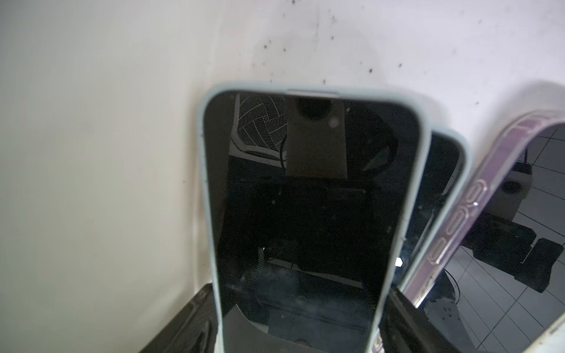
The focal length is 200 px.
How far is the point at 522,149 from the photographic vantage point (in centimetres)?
7.4

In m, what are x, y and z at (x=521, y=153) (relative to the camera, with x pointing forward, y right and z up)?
(0.075, 0.088, 0.008)

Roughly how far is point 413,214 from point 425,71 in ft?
0.169

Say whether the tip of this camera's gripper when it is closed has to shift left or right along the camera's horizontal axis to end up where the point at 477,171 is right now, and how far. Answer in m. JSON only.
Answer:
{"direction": "right", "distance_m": 0.078}

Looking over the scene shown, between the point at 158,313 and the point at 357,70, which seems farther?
the point at 158,313

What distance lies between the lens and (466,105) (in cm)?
7.2

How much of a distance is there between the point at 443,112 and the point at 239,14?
0.259 ft

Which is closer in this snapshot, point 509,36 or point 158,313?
point 509,36

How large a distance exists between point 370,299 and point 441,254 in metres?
0.038

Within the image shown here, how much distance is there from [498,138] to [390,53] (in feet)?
0.177

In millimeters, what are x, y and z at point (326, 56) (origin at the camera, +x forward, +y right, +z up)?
(70, 13, 39)

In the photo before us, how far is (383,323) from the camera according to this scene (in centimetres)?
8.3

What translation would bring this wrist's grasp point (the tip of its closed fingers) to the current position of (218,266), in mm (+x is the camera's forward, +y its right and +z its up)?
(-5, -33, 12)

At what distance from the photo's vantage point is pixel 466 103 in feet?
0.237

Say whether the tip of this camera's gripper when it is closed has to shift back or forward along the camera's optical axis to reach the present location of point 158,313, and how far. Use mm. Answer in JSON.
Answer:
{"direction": "forward", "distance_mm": 25}

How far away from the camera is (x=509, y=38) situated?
6.5 centimetres

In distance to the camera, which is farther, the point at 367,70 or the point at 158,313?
the point at 158,313

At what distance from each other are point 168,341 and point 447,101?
12.0 centimetres

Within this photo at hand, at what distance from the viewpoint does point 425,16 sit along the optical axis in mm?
64

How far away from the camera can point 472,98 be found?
0.072 metres

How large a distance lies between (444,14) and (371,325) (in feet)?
0.375

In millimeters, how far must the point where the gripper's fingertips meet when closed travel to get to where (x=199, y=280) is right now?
52

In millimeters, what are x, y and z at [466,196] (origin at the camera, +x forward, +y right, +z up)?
(85, 76, -8)

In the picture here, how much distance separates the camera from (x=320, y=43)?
68mm

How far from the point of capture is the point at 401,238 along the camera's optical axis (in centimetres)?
8.0
